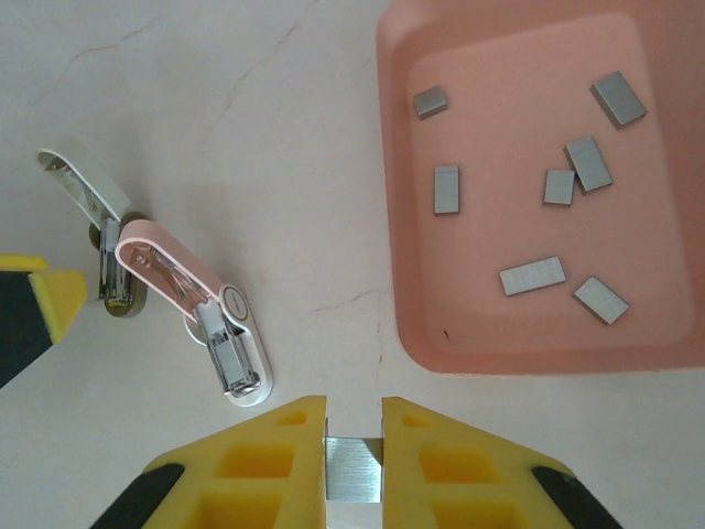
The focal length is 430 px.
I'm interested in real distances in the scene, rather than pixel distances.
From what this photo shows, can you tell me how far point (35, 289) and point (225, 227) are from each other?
103mm

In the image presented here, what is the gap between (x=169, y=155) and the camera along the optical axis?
29.1 centimetres

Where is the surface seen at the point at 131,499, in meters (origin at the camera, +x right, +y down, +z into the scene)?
(-0.028, 0.030, 0.055)

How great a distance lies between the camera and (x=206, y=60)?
295 millimetres

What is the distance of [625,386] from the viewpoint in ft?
0.617

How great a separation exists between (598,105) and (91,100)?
0.339 metres

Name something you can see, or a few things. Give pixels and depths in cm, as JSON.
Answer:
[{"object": "pink stapler", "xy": [198, 309], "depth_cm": 23.7}, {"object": "pink tray", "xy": [397, 276], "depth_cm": 18.9}]

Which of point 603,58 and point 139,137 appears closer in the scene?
point 603,58

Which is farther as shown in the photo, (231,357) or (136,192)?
(136,192)

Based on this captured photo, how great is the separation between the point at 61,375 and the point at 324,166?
22.4 cm

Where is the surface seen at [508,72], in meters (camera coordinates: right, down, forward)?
(0.083, -0.101, 0.226)

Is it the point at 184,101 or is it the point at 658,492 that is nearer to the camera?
the point at 658,492

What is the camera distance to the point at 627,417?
186mm

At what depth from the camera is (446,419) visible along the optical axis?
0.261ft

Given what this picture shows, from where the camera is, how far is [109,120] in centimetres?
31.4

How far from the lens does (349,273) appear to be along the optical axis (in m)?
0.237

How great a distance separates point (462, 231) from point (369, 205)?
5.3cm

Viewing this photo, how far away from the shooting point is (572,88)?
0.214m
